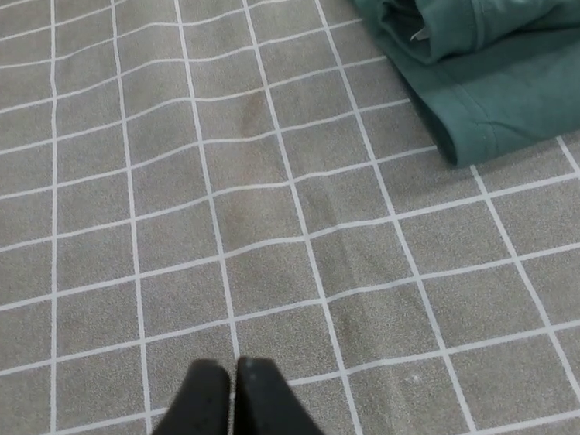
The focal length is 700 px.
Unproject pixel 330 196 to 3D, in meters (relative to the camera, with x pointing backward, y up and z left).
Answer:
(-0.381, 0.011, -0.021)

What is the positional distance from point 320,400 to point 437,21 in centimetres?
20.6

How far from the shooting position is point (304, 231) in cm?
37.2

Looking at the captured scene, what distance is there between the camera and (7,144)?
0.440 metres

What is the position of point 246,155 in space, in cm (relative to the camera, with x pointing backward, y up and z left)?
(-40.6, 3.6, 2.5)

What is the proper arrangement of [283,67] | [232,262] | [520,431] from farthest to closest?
[283,67] → [232,262] → [520,431]

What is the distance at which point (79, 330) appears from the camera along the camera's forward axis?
35.7cm

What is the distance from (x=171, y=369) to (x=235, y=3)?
269 millimetres

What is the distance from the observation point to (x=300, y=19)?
466 mm

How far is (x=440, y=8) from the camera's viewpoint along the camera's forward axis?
0.380m

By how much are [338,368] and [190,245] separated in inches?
4.17

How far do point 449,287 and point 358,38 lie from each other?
184 millimetres

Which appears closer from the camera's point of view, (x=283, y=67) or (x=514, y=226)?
(x=514, y=226)

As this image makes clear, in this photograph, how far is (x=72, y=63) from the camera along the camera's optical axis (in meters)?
0.478

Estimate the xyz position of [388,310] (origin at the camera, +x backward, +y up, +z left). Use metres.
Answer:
(-0.340, -0.045, -0.047)

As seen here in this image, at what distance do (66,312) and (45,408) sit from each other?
0.173ft

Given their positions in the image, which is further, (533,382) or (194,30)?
(194,30)

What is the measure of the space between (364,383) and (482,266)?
8.2 cm

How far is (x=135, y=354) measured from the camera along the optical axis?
345 millimetres

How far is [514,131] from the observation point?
0.366 metres

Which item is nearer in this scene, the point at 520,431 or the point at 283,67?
the point at 520,431

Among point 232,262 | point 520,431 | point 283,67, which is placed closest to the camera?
point 520,431

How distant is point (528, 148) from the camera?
383mm
